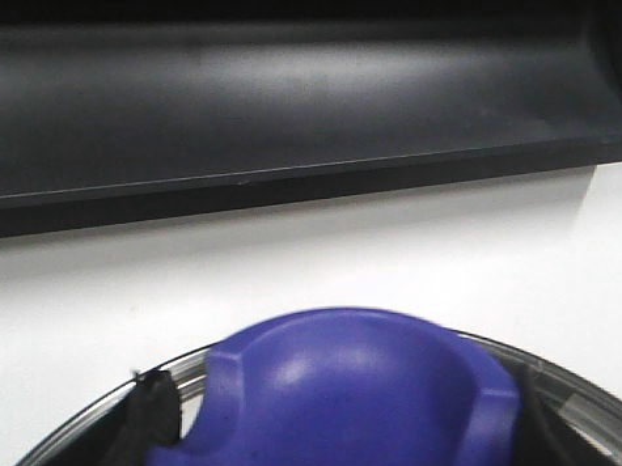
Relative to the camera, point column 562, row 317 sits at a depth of 55.3 centimeters.
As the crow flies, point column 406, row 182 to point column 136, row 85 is 16.9 centimeters.
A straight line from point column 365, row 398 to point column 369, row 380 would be 0.4 centimeters long.
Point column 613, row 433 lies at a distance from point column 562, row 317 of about 40.0 centimeters.
